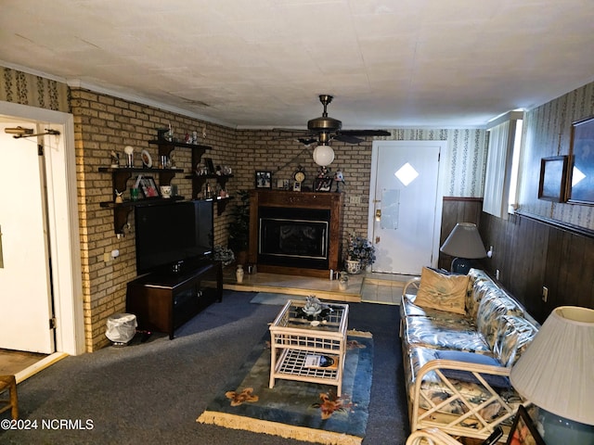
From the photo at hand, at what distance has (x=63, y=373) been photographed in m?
3.15

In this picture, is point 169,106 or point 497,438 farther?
point 169,106

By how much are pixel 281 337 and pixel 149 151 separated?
2465 mm

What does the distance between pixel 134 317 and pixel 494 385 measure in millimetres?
3094

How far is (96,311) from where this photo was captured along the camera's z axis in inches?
140

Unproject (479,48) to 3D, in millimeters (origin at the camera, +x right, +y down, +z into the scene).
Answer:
(1013, -967, 2135)

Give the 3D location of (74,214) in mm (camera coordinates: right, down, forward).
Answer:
(-1913, -68, 3307)

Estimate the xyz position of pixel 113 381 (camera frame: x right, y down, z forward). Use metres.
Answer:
(-1.45, 1.26, 3.05)

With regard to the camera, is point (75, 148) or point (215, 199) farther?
point (215, 199)

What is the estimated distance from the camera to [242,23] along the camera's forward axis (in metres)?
1.85

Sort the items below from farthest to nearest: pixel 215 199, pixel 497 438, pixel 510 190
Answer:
pixel 215 199
pixel 510 190
pixel 497 438

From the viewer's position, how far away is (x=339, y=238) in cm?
594

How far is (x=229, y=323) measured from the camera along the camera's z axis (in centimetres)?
428

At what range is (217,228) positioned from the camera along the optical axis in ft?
19.4

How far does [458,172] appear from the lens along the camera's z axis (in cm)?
574

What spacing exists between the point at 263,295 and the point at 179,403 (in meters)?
2.50

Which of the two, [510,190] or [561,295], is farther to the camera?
[510,190]

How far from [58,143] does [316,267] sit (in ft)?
12.4

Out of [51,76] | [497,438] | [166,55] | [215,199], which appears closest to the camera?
[497,438]

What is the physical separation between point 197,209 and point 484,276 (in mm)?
3265

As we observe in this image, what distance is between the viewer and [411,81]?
9.63 ft

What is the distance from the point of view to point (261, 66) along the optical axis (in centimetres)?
261

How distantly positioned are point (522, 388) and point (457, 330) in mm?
1880
